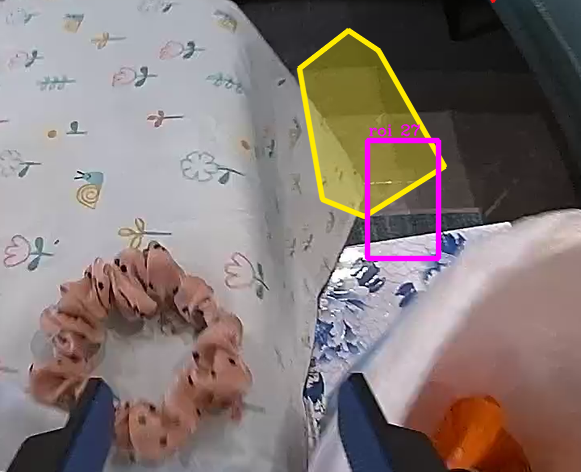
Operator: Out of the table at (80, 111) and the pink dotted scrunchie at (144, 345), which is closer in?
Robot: the pink dotted scrunchie
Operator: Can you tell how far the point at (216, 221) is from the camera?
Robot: approximately 7.9 inches
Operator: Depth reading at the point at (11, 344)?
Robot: approximately 6.8 inches
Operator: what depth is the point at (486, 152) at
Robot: approximately 31.2 inches
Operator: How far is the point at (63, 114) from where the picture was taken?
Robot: approximately 9.1 inches
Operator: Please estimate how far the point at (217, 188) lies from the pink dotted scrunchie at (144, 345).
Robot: approximately 2.9 inches
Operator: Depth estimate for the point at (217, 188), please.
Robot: approximately 8.2 inches
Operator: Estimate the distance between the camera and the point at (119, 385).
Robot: approximately 6.6 inches
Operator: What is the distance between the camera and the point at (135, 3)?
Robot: approximately 11.0 inches
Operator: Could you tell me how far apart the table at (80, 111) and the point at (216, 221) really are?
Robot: approximately 3.9 inches
